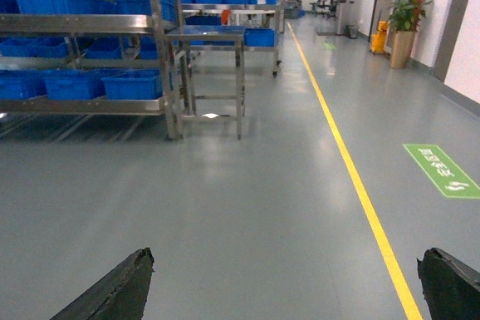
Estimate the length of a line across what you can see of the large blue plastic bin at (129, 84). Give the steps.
True size ≈ 38.7 cm
Edges: (105, 84), (161, 84)
Size in the image = 161 − 105 = 56 px
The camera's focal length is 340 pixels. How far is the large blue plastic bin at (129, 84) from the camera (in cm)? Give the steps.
Distance from the camera = focal length × true size ÷ size in the image = 340 × 38.7 ÷ 56 = 235.0 cm
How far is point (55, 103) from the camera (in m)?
2.377
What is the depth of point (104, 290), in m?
0.079
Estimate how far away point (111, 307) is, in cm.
7.5
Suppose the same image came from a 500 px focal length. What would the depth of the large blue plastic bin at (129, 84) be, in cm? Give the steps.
Distance from the camera = focal length × true size ÷ size in the image = 500 × 38.7 ÷ 56 = 345.5 cm
